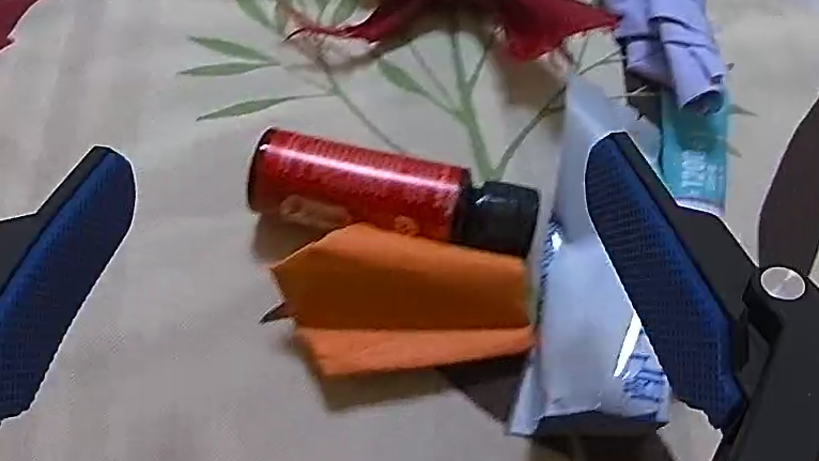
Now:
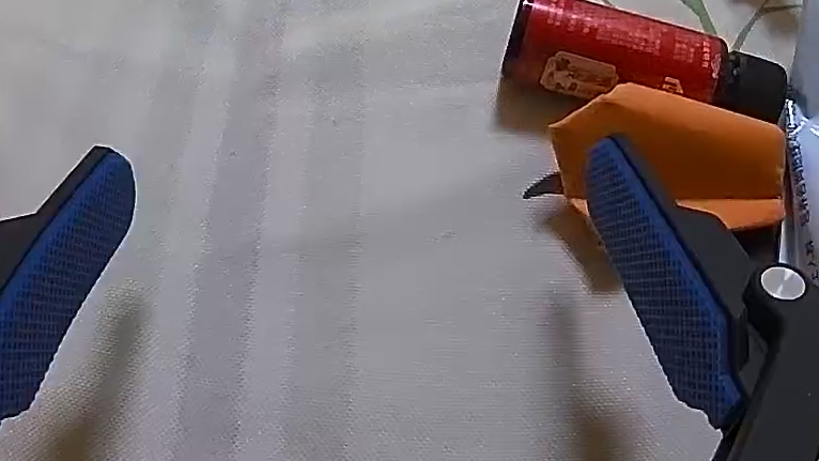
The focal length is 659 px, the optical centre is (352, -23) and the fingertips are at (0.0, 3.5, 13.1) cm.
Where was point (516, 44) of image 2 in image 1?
[252, 186]
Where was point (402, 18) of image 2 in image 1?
[166, 152]
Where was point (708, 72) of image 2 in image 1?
[440, 210]
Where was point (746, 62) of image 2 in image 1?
[493, 191]
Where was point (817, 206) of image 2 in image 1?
[549, 339]
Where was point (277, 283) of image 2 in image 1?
[55, 399]
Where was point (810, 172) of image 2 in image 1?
[551, 302]
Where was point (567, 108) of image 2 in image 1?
[295, 247]
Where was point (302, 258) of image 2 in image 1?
[74, 375]
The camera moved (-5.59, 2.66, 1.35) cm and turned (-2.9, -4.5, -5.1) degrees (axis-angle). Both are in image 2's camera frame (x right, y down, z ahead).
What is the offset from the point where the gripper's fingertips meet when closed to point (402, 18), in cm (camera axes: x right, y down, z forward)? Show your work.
In image 1: (166, 152)
Lens distortion: small
Corrected for the turn = (166, 152) rotated by (2.9, 4.5, 5.1) degrees = (210, 99)
Shift in x = 210 - 402 = -192 px
Pixels from centre = 210 - 352 = -142 px
Depth = (focal length × move right - pixels from centre × move ahead) / shift = (659 × (-5.59) - (-142) × 1.35) / (-192) = (-3683.81 - (-191.7)) / (-192) = -3492.11 / (-192) = 18.2 cm
Right of the camera = (x - centre x) × depth / focal length = (402 - 352) × 18.2 / 659 = 1.4 cm
Down from the camera = (y - centre y) × depth / focal length = (18 - (-23)) × 18.2 / 659 = 1.1 cm
From the fingertips = (right, down, depth) - fingertips = (1.4, 1.1, 18.2) - (0.0, 3.5, 13.1) = (1.4, -2.4, 5.1) cm
Between the fingers? no
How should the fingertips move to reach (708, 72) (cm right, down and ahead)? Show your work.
In image 1: (440, 210)
Lens distortion: too large to triangulate
Depth ≈ 13.2 cm
Right of the camera ≈ 8.0 cm
Down from the camera ≈ 2.1 cm
From the fingertips = (right, down, depth) - fingertips = (8.0, 2.1, 13.2) - (0.0, 3.5, 13.1) = (8.0, -1.4, 0.1) cm
Between the fingers? no
